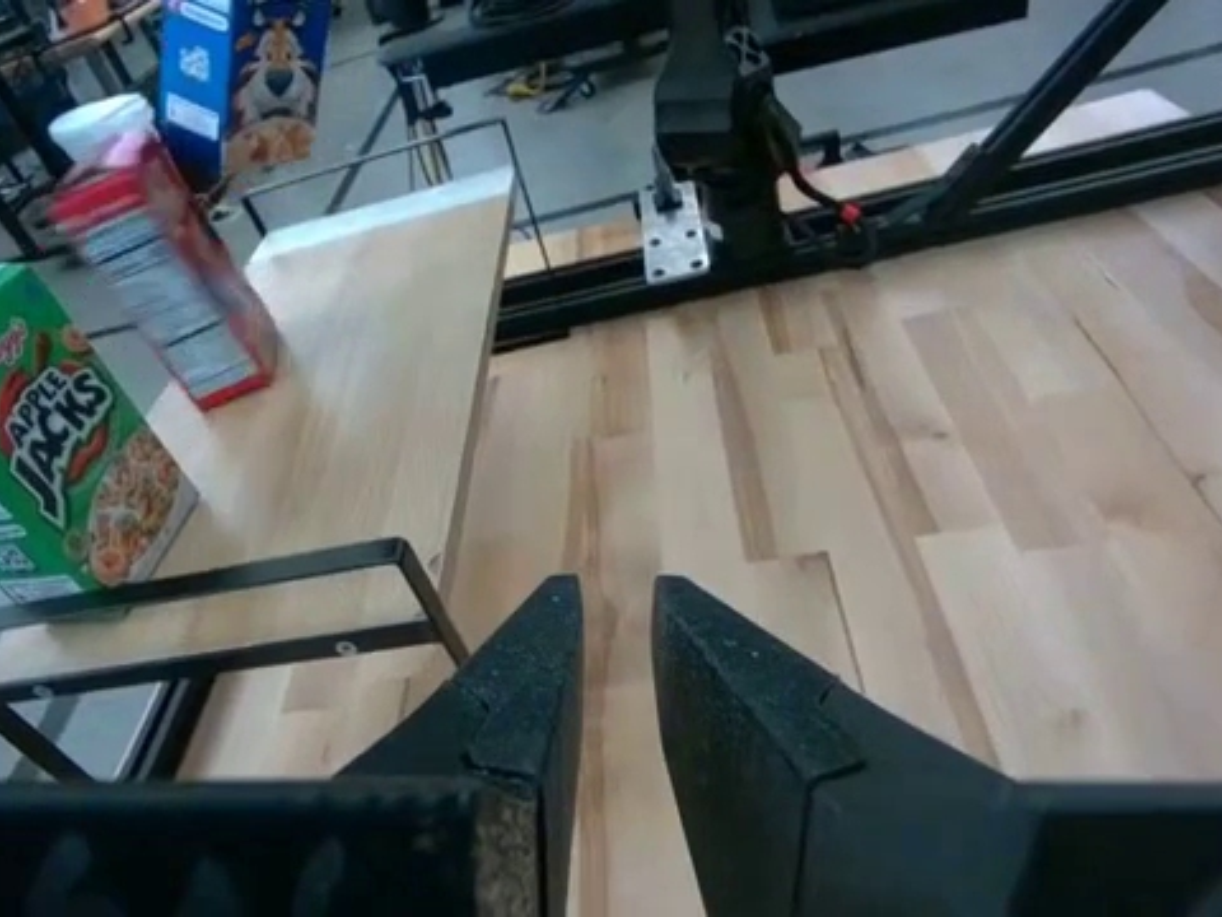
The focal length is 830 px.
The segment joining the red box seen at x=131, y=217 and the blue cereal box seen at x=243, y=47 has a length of 10 cm.
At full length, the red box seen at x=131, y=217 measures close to 12 cm.
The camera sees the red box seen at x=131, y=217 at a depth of 37 cm.
